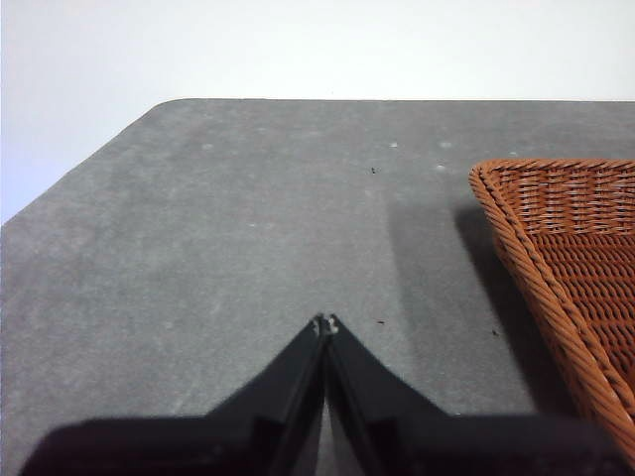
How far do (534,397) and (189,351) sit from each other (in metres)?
0.200

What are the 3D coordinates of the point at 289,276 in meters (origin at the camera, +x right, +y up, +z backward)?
(-0.027, -0.028, -0.339)

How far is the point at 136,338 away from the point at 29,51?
0.637 meters

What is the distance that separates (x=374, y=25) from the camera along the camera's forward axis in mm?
661

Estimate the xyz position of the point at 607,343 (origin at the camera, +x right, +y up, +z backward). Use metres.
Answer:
(0.167, -0.062, -0.268)

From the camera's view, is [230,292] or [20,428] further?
[230,292]

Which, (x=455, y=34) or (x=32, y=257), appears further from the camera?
(x=455, y=34)

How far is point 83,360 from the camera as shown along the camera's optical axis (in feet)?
0.882

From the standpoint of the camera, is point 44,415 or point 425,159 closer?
point 44,415

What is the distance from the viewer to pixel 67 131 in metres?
0.756

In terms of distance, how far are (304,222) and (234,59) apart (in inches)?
15.97

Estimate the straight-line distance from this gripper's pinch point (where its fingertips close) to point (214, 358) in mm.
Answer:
159

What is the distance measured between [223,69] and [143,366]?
1.811 ft

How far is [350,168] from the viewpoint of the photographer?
50.4 cm

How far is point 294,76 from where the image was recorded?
700 mm

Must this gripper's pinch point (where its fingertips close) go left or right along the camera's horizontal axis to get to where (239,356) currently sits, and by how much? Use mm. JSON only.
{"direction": "left", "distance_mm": 51}

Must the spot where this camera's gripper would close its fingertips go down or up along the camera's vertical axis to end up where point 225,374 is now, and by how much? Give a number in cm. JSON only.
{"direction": "down", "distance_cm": 5.1}

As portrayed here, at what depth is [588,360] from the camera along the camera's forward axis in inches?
7.52

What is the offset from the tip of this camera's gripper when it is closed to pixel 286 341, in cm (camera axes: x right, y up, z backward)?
(-2.4, -3.8, -14.9)

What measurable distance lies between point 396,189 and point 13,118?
0.672 meters

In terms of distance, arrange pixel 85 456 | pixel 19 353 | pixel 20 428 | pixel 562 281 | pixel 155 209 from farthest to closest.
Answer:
pixel 155 209, pixel 562 281, pixel 19 353, pixel 20 428, pixel 85 456

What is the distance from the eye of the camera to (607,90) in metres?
0.702

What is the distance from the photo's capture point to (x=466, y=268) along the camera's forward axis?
34.6cm

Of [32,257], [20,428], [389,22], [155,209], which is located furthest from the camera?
[389,22]

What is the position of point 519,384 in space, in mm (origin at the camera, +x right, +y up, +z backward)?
(109, -82, -255)

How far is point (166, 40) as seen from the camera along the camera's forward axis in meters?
0.683

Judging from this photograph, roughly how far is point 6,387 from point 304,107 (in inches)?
21.93
